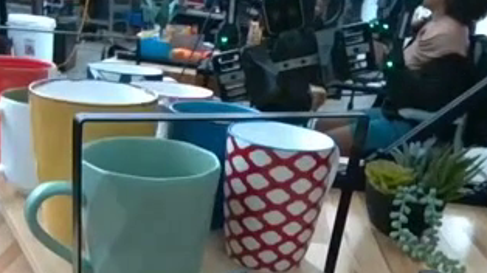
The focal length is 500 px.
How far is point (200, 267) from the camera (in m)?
0.35
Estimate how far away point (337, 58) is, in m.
0.56
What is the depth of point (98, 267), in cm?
31.2
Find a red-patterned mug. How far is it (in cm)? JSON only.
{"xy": [281, 155], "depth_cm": 35.0}
